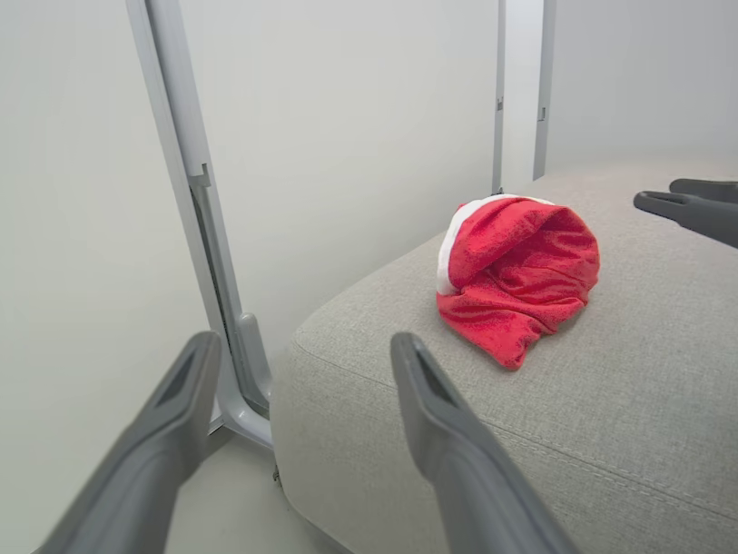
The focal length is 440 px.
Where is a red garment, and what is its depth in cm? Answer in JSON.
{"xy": [519, 248], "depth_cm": 38.2}
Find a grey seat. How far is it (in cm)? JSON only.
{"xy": [693, 419], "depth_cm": 28.0}
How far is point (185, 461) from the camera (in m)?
0.081
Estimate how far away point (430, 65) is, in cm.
104.7
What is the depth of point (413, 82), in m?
1.013
